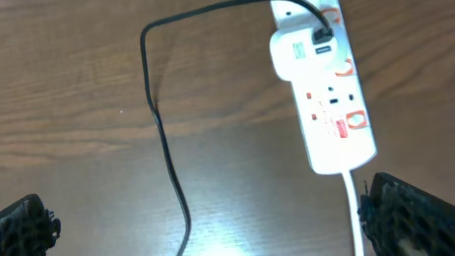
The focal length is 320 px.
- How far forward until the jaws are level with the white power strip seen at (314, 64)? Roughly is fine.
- 209 millimetres
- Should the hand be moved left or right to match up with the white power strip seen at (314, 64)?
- right
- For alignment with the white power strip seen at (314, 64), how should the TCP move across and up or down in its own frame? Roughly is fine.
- 109 millimetres right; 28 millimetres down
